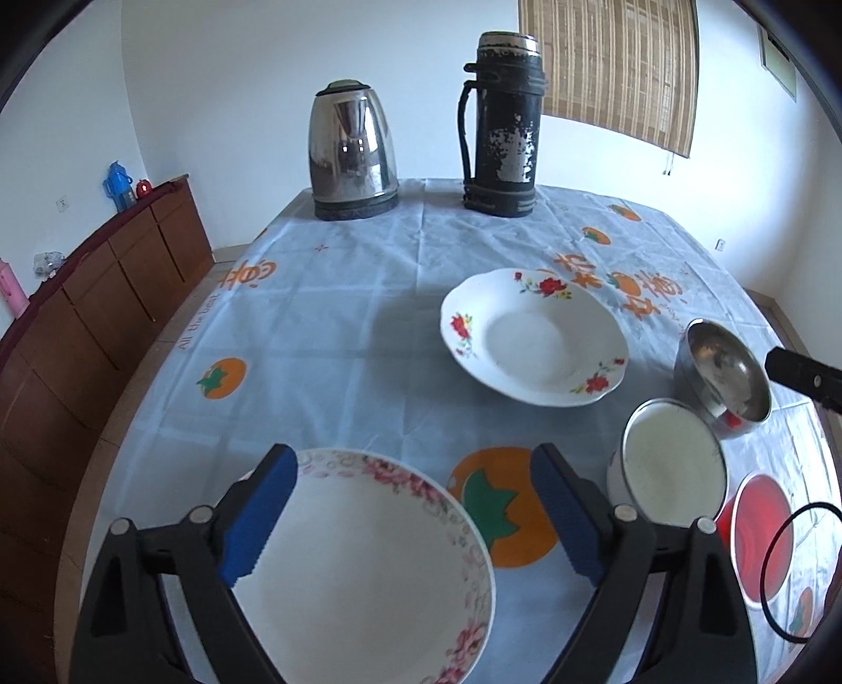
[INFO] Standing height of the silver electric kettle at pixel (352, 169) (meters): 0.224
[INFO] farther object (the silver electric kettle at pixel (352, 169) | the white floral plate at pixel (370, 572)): silver electric kettle
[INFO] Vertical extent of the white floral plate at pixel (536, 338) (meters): 0.027
